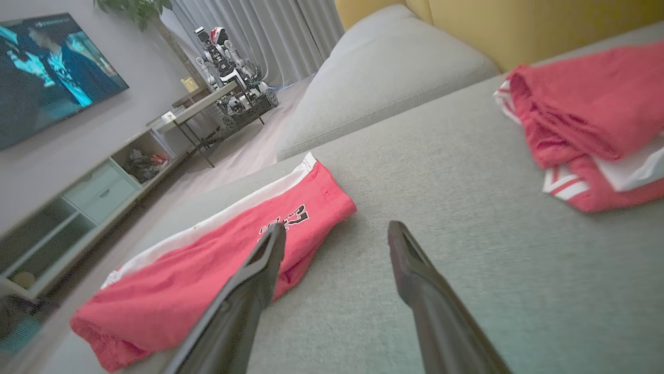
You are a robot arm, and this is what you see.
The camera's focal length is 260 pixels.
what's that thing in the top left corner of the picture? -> it's a tv on the wall, switched on and showing a scene.
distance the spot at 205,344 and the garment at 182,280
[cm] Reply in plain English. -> The 3D distance between the spot at 205,344 and the garment at 182,280 comes to 23.1 cm.
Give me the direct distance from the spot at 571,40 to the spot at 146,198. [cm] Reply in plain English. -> The segment joining the spot at 571,40 and the spot at 146,198 has a length of 302.2 cm.
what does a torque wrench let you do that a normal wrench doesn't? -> it lets you tighten a bolt to a specific torque so it's not too loose or too tight.
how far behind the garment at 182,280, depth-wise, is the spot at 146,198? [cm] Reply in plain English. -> The distance from the camera to the spot at 146,198 exceeds that to the garment at 182,280 by 220.6 cm.
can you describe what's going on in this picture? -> a two-fingered gripper is reaching over a grey couch with red and white folded clothes on it. behind it there's a living room with a tv on the wall, a low cabinet and a plant. another robot-looking machine stands near the curtains.
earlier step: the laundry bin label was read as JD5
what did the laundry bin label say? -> JD5
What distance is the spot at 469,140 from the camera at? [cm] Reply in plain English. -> From the viewpoint of this photo, the spot at 469,140 is 25.2 cm away.
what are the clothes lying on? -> a grey fabric couch
